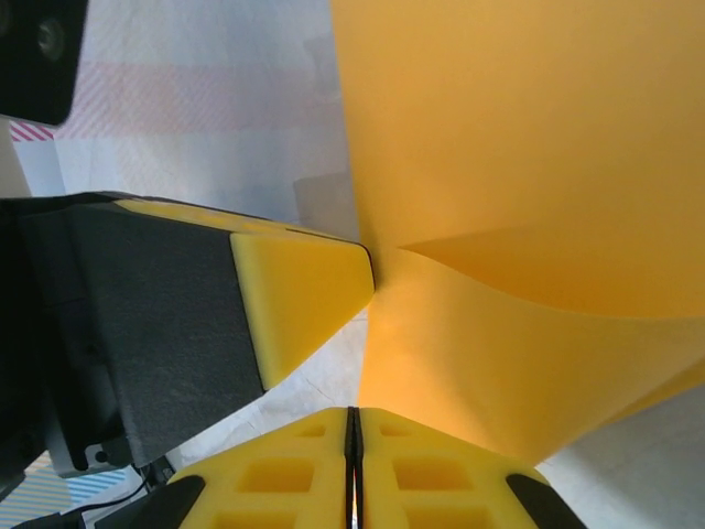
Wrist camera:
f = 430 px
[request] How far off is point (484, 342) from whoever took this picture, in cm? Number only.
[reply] 9.7
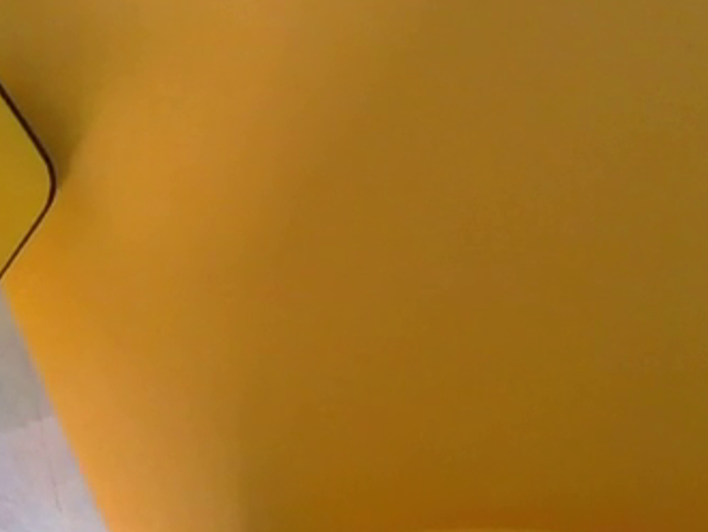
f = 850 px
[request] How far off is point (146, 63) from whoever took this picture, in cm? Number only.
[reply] 7.2
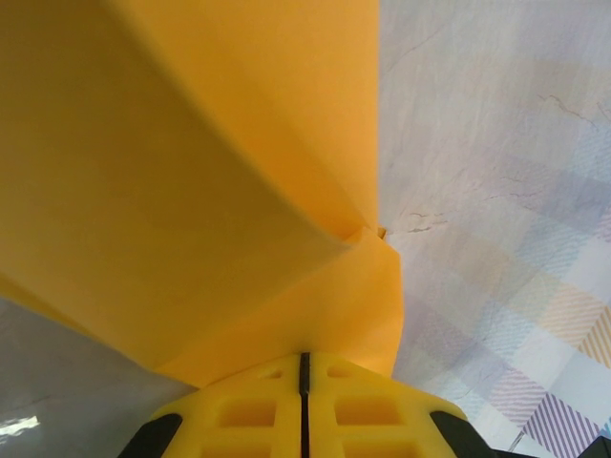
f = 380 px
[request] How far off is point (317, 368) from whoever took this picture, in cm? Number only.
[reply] 7.9
